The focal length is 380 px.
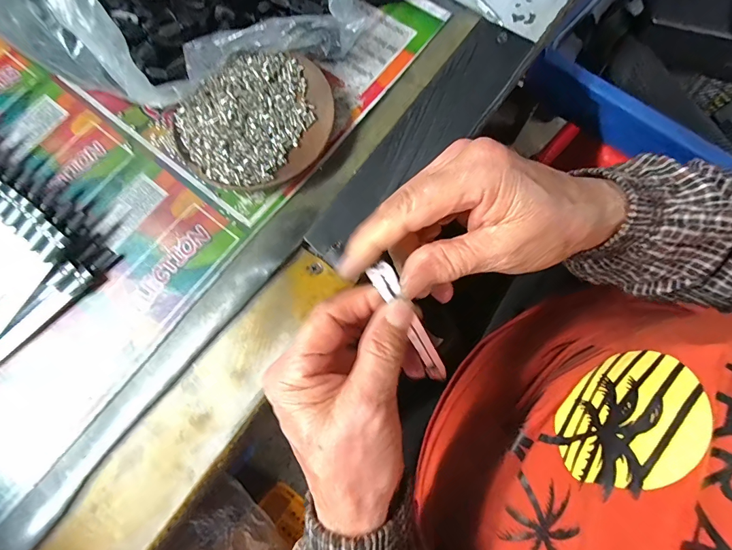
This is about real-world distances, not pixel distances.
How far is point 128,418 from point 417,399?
35.8cm

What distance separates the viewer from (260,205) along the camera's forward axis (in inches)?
10.75

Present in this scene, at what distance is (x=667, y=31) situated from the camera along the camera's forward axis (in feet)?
1.336

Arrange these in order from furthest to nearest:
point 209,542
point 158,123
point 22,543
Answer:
point 209,542 → point 158,123 → point 22,543

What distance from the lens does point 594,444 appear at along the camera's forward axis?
0.641 feet

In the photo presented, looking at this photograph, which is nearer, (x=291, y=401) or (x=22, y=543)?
(x=291, y=401)

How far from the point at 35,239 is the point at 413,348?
10.27 inches

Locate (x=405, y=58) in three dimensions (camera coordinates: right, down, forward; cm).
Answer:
(3.1, -17.1, 30.0)

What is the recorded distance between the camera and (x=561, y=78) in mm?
377

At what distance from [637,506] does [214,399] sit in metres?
0.228

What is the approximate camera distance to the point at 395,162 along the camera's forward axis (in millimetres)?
270

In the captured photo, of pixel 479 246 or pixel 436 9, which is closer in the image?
pixel 479 246

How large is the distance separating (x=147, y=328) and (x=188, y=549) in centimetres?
37.5

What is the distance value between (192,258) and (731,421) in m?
0.304

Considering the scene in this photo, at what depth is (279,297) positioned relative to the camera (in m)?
0.257

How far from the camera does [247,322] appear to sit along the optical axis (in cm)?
25.2

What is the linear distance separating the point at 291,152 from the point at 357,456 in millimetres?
206

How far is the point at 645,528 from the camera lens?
16.2 cm

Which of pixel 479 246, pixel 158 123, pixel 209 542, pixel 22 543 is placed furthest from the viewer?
pixel 209 542

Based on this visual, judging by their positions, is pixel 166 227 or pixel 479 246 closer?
pixel 479 246

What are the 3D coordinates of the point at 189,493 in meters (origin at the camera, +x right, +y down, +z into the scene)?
(-0.106, 0.132, 0.229)

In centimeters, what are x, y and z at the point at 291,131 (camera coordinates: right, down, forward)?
(-5.4, -10.4, 27.6)

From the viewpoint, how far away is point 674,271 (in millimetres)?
233
